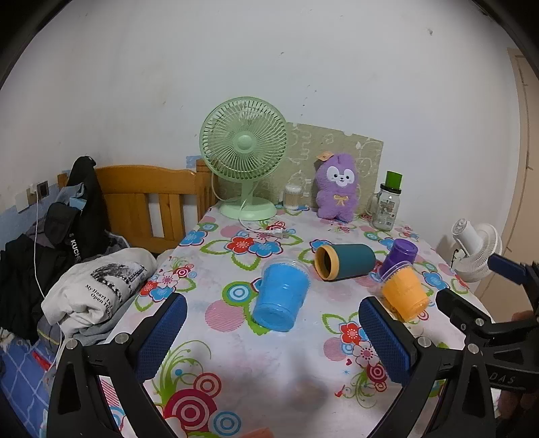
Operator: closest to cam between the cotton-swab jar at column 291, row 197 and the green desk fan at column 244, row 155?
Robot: The green desk fan is closest.
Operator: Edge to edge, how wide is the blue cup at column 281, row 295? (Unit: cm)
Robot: Around 6.0 centimeters across.
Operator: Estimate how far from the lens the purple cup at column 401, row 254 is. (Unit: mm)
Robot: The depth is 319 millimeters.
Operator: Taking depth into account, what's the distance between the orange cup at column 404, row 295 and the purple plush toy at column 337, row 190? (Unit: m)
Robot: Around 0.401 meters.
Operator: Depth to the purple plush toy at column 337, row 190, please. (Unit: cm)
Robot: It's 58.8 centimeters away.
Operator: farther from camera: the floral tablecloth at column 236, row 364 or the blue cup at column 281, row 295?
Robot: The blue cup is further.
